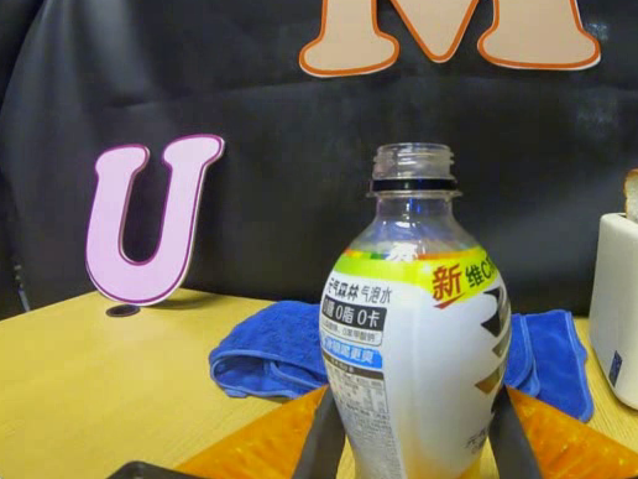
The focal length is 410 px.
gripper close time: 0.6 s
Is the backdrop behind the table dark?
Yes, the backdrop behind the table is dark.
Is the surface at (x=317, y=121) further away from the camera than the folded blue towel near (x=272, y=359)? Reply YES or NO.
YES
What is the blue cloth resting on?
The blue cloth is resting on the yellowish wooden table.
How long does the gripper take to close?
The gripper takes 0.6 s to close.
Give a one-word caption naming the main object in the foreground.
Bottle
